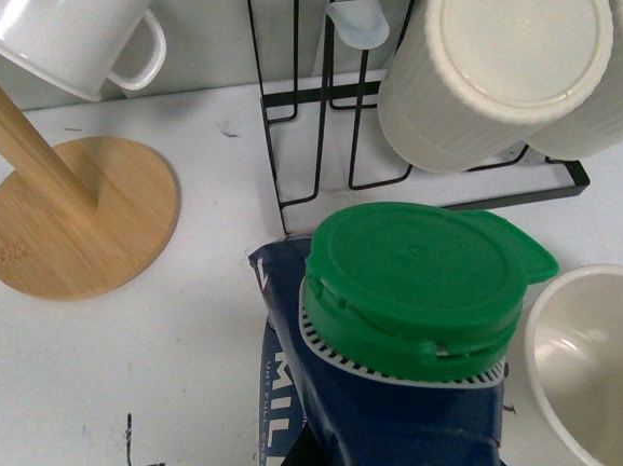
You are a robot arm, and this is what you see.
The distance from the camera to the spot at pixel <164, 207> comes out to 29.1 centimetres.
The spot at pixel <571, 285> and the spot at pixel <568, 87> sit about 8.8 centimetres from each other.
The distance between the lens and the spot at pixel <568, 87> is 15.9 centimetres.
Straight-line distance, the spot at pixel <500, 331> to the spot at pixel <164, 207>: 25.9 centimetres.
